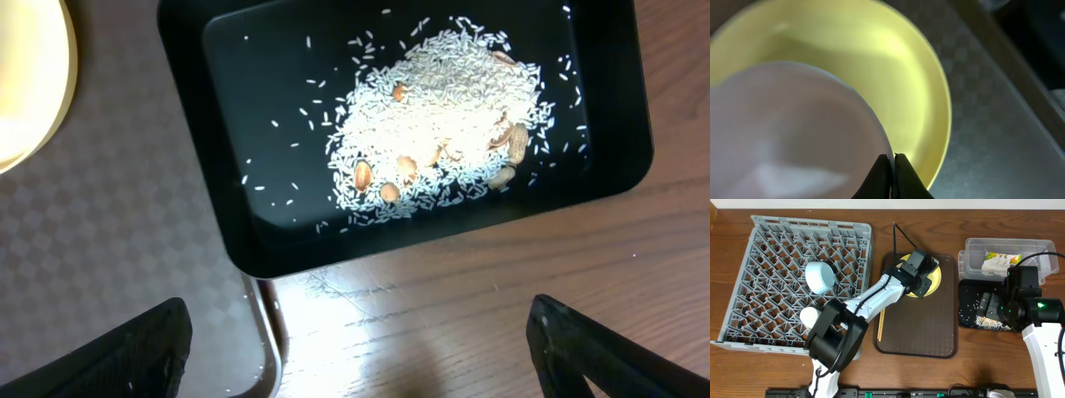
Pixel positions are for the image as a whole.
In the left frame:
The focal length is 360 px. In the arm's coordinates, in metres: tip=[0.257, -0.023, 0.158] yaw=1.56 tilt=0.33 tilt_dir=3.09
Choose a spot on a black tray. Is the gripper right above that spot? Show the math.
Black tray: at (222, 166)
Spot straight below the gripper: (349, 223)
Offset right in the picture ≈ -0.085 m
Offset up in the picture ≈ 0.042 m
Picture right, in the arm's axes = (cos(yaw), sin(yaw)) = (cos(1.56), sin(1.56)) = (0.011, 1.000)
Picture up, in the arm's axes = (-sin(yaw), cos(yaw)) = (-1.000, 0.011)
Move = offset right · picture right + offset up · picture up = -0.085 · (0.011, 1.000) + 0.042 · (-1.000, 0.011) = (-0.043, -0.085) m
Target = tip + move = (0.257, -0.023) + (-0.043, -0.085) = (0.214, -0.108) m
Distance to move = √((-0.043)² + (-0.085)²) = 0.095 m
Lined up (within 0.02 m)? 0.095 ≥ 0.02, so no
